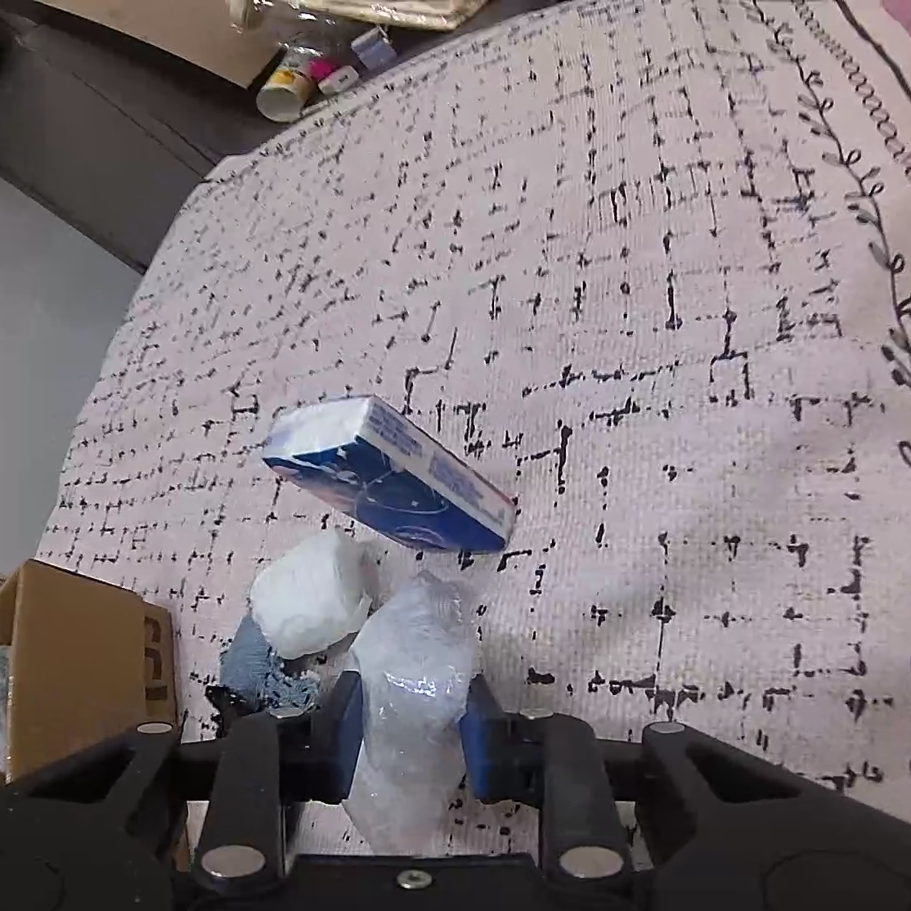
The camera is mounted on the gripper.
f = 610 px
**The box at pixel (90,648) would linger in the frame longest under a pan in which direction, left or right? Return JSON.**
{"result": "left"}

**Suppose a robot drags the box at pixel (90,648) a little to the right. Relative to the image, is that toward the centre or away from the centre? Return JSON.**
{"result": "toward the centre"}

